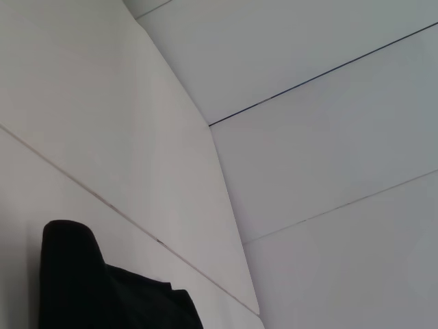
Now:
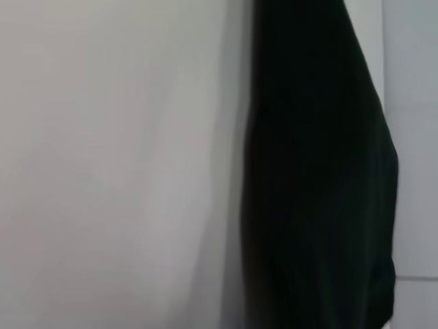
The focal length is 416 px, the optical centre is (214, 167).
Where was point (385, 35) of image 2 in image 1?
[226, 176]
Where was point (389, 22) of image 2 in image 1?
[225, 164]
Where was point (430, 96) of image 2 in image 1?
[275, 223]
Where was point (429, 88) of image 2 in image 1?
[272, 216]
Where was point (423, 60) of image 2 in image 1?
[261, 193]
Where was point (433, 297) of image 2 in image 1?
out of view
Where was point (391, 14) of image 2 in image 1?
[226, 157]
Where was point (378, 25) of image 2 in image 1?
[215, 173]
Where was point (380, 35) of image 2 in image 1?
[219, 181]
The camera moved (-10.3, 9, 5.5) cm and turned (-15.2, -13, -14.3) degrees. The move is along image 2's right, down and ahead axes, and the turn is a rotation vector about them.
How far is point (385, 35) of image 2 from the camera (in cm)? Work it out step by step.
Same point in image 1: (226, 176)
Lens distortion: small
With the camera's turn undone = (226, 176) rotated by (15.2, 13, 14.3) degrees = (336, 78)
Disparity in x = 336 - 385 = -49 px
Pixels from centre = 336 - 214 = 122 px
Depth = (focal length * move right - pixels from centre * move ahead) / disparity = (416 * (-10.3) - 122 * 5.5) / (-49) = (-4284.8 - 671) / (-49) = -4955.8 / (-49) = 101.1 cm
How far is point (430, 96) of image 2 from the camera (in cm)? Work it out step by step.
Same point in image 1: (275, 223)
Lens distortion: small
With the camera's turn undone = (275, 223) rotated by (15.2, 13, 14.3) degrees = (373, 139)
Disparity in x = 373 - 430 = -57 px
Pixels from centre = 373 - 214 = 159 px
Depth = (focal length * move right - pixels from centre * move ahead) / disparity = (416 * (-10.3) - 159 * 5.5) / (-57) = (-4284.8 - 874.5) / (-57) = -5159.3 / (-57) = 90.5 cm
